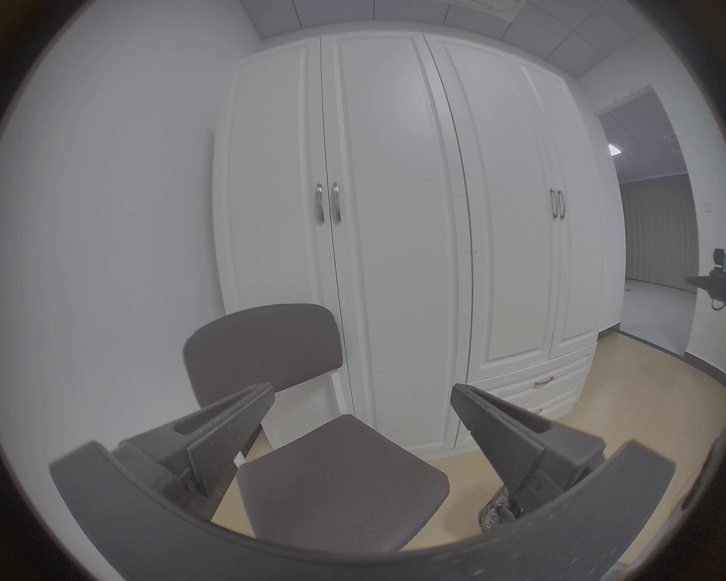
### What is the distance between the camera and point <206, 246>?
71.1 cm

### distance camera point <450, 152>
47.7 cm

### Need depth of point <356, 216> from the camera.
52.0 cm

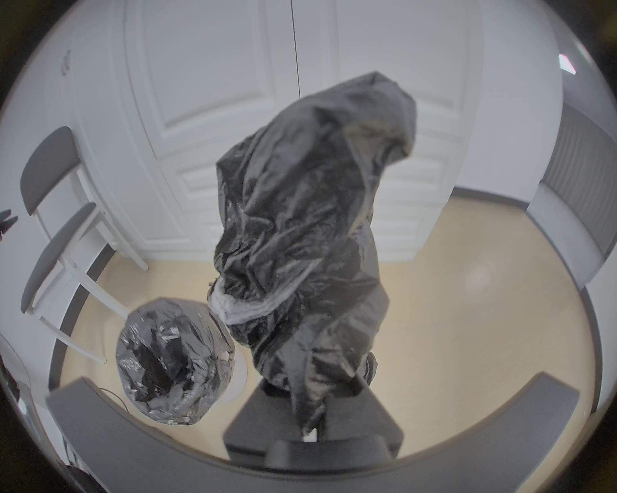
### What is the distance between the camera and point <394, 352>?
38.6 cm

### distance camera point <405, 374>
33.9 cm

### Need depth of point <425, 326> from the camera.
42.1 cm

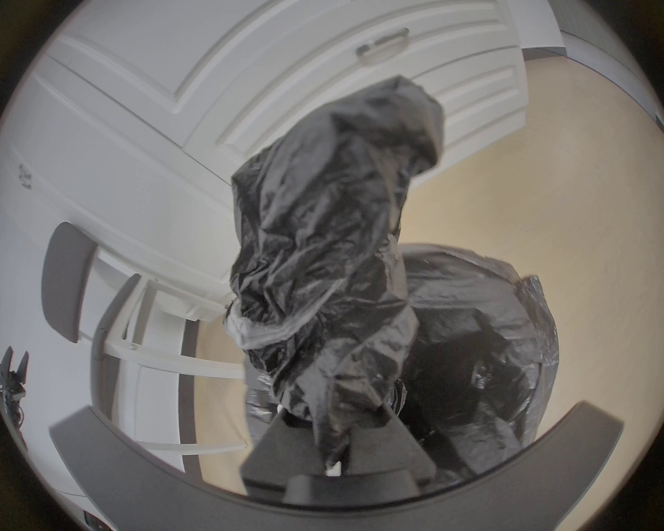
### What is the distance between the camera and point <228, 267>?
53.9 cm

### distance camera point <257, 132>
26.7 cm

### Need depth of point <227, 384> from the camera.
56.3 cm

